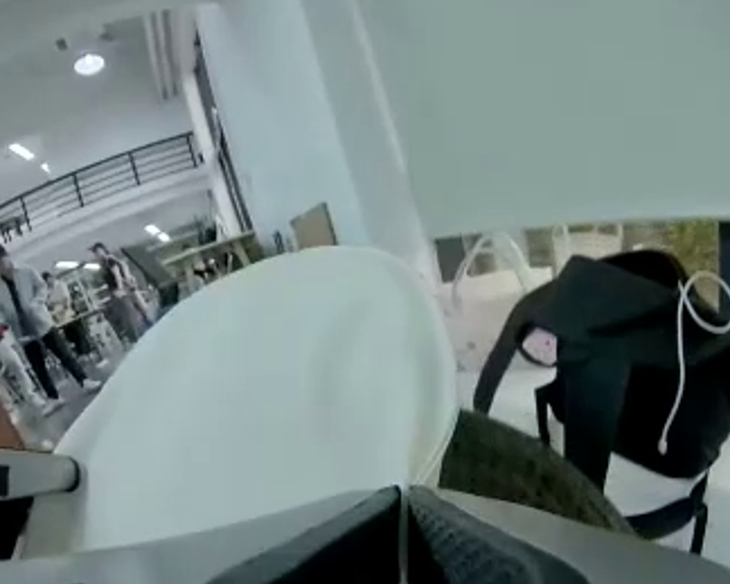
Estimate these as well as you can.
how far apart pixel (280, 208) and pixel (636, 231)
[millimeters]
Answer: 1756
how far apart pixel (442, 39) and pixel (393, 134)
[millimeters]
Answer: 355
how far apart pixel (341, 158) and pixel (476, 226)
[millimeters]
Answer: 479
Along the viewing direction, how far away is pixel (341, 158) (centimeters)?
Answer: 106.9
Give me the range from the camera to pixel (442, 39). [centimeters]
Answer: 77.6
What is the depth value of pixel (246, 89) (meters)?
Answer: 1.788
